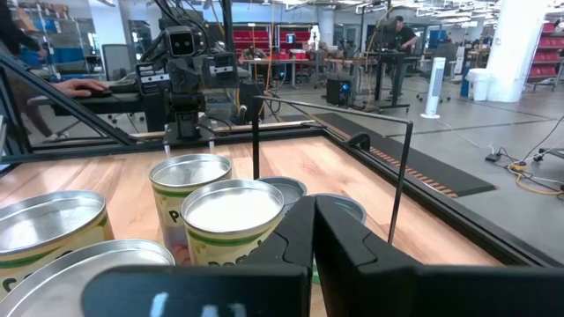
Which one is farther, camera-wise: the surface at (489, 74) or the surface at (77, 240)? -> surface at (489, 74)
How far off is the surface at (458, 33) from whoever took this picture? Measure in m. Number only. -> 5.26
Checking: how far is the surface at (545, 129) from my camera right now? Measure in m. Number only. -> 4.40
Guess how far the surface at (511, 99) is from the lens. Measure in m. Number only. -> 5.14
